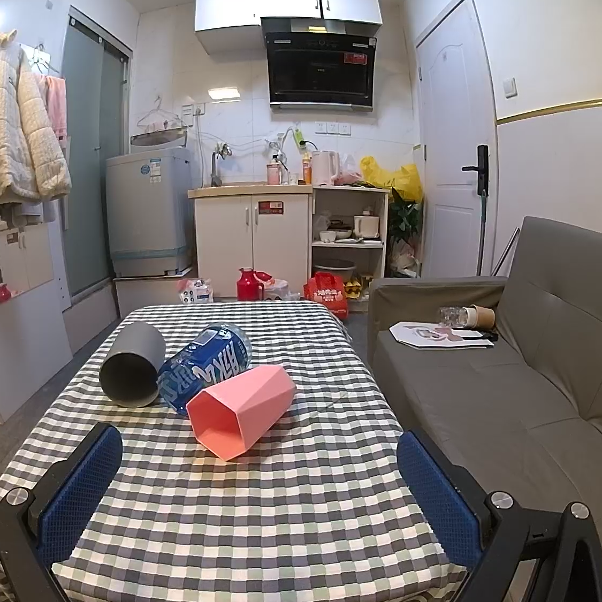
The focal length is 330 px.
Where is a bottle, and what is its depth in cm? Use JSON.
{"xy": [218, 355], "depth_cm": 33.8}
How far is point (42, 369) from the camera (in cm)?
130.2
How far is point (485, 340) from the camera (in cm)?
90.8
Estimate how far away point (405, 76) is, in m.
1.73
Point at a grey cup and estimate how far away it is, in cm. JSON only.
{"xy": [138, 352], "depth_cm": 33.2}
